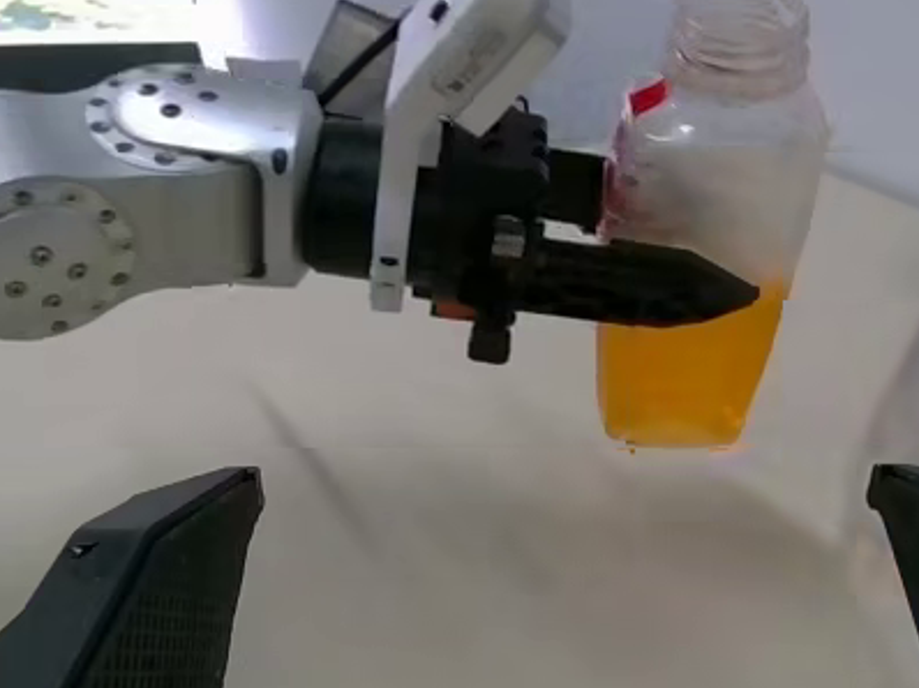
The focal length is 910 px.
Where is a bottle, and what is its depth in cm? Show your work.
Position in the image: (721, 139)
Edge pixels: (608, 192), (804, 234)
Size in pixels = sqrt((804 - 608)**2 + (234 - 192)**2) = 200 px
True size ~ 6.0 cm
Depth = focal length * true size / size in pixels = 910 * 6.0 / 200 = 27.3 cm
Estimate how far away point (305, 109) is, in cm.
26.2
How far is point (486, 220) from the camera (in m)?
0.254
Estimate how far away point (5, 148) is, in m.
0.230
